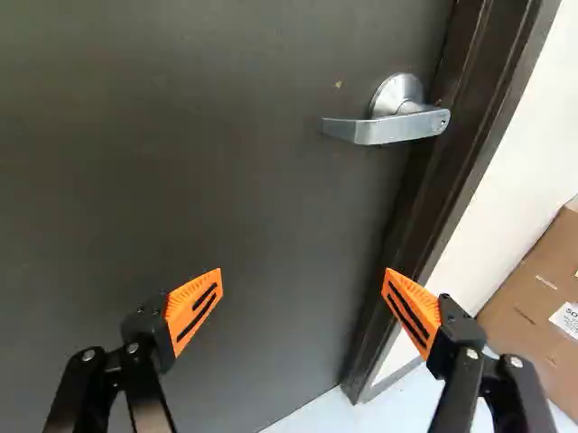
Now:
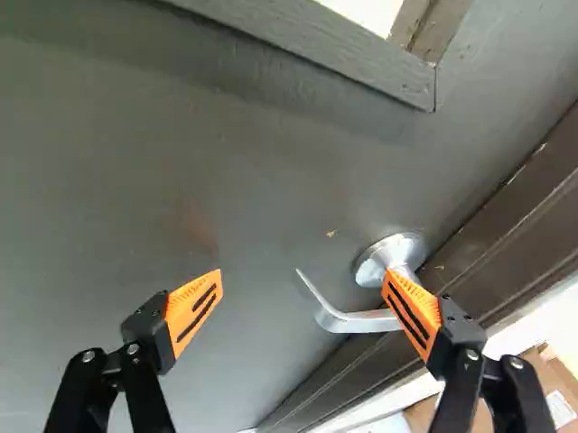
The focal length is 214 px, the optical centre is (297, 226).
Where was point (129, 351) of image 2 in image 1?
on the gripper
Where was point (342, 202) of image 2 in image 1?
[338, 43]
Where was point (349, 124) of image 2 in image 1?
out of view
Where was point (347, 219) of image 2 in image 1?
[347, 62]
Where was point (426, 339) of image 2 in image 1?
on the gripper
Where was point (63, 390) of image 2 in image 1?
on the gripper
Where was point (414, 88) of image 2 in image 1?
out of view
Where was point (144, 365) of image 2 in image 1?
on the gripper
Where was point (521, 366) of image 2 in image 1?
on the gripper
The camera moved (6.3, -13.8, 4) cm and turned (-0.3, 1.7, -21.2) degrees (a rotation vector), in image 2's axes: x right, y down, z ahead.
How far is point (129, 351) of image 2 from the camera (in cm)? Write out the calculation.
Match in image 1: it moves with the camera, so can't triangulate
Depth ≈ 9.9 cm
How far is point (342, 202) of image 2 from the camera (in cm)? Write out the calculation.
Match in image 1: (338, 43)
Lens distortion: small
Corrected for the turn = (338, 43) rotated by (0.3, -1.7, 21.2) degrees = (395, 69)
Parallax in y = 69 − 202 = -133 px
Pixels from centre = 69 − 226 = -157 px
Depth = (focal length × move down − pixels from centre × move ahead) / parallax = (214 × (-13.8) − (-157) × 4) / (-133) = (-2953.2 − (-628)) / (-133) = -2325.2 / (-133) = 17.5 cm
